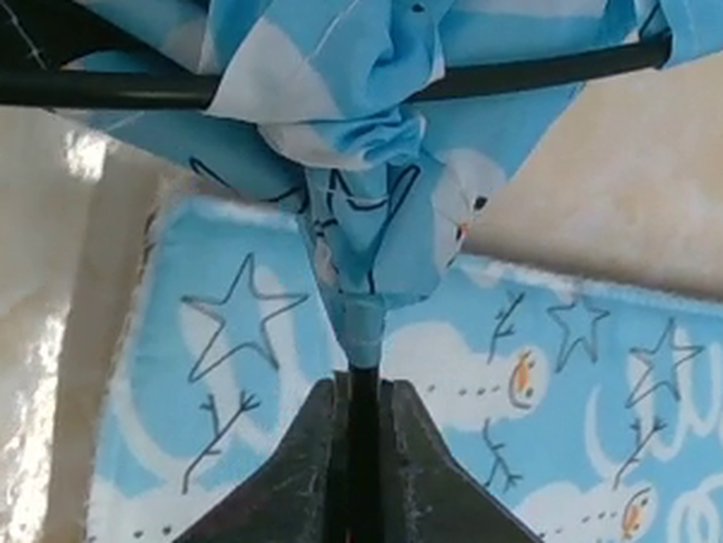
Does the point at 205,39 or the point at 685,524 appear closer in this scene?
the point at 205,39

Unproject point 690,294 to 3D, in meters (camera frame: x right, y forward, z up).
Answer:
(0.107, 0.302, -0.007)

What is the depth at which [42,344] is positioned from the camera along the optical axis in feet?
0.70

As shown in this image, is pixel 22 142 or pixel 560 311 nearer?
pixel 22 142

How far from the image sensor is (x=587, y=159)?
270 mm

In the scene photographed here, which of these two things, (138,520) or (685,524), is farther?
(685,524)

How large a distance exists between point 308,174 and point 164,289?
0.10 meters

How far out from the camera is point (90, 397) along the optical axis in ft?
0.72

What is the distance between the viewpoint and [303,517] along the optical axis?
90mm

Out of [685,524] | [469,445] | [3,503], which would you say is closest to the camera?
[3,503]

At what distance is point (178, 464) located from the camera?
207 millimetres

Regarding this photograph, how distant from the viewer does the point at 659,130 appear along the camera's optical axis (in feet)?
0.92

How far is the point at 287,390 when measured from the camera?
0.22 m

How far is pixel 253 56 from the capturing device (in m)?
0.09

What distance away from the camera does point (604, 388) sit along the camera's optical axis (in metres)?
0.27

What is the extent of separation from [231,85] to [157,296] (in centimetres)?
10.6

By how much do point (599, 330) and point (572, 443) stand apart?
0.03m

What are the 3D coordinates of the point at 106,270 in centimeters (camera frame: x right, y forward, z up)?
(-5.7, 21.5, 0.0)

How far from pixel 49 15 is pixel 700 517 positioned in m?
0.27

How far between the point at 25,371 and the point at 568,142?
0.510ft

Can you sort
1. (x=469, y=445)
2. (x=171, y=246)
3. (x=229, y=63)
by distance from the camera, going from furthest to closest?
(x=469, y=445)
(x=171, y=246)
(x=229, y=63)

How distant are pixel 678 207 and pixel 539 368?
0.252 feet

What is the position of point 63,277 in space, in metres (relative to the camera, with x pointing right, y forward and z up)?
(-0.066, 0.211, -0.001)
